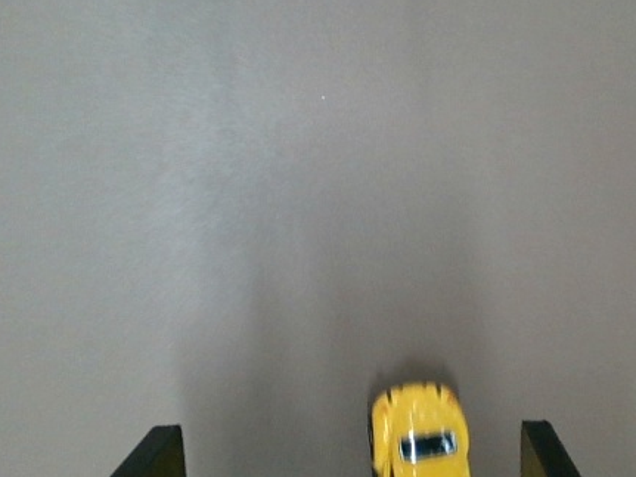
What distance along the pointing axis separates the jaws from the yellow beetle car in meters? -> 0.080
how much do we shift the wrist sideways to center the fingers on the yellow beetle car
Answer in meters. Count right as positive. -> 0.024
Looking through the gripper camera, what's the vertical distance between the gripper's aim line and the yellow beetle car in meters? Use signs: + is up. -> -0.045
